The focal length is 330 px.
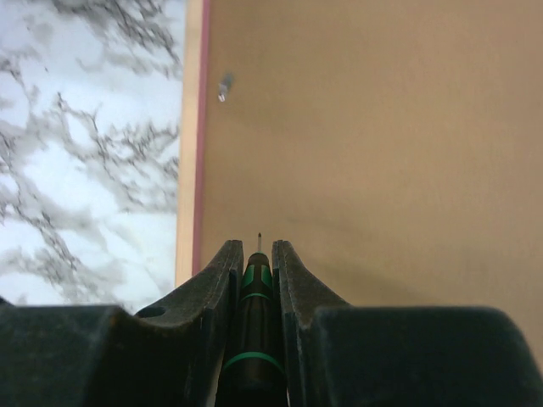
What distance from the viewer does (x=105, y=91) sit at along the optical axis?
1.017 feet

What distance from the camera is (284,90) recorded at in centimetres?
24.4

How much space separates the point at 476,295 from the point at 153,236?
24.6 cm

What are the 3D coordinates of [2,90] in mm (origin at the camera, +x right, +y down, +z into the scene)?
(-292, -124, 354)

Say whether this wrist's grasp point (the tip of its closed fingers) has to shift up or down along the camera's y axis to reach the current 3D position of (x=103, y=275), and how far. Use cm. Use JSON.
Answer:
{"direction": "down", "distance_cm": 4.6}

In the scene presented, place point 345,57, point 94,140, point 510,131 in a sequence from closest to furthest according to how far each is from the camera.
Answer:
point 510,131 < point 345,57 < point 94,140

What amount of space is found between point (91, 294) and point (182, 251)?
124 mm

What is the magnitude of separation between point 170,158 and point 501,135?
243 millimetres

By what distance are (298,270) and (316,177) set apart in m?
0.138

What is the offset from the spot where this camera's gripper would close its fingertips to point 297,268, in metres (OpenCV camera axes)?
(0.014, 0.001, -0.042)

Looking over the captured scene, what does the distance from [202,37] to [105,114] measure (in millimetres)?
122

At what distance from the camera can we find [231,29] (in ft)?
0.850

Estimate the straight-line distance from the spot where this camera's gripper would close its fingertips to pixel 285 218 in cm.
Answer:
9.4

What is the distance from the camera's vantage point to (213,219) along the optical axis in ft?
0.850

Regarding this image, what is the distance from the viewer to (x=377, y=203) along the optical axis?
0.726 ft

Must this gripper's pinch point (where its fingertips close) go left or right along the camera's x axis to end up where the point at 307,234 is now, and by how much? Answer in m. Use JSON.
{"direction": "right", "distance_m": 0.030}

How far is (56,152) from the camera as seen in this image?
1.074 ft

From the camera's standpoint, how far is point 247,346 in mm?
84

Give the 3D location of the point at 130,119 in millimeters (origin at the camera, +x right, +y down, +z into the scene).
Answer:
(-130, -78, 300)

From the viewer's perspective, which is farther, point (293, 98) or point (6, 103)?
point (6, 103)

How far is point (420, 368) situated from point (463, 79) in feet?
0.749

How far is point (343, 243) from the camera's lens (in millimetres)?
228

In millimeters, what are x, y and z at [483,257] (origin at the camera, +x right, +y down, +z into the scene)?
(128, 32, 201)

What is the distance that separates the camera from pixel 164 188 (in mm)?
287

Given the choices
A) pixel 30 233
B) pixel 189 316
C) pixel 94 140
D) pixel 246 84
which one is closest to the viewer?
pixel 189 316

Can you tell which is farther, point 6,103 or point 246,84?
point 6,103

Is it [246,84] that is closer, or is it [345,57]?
[345,57]
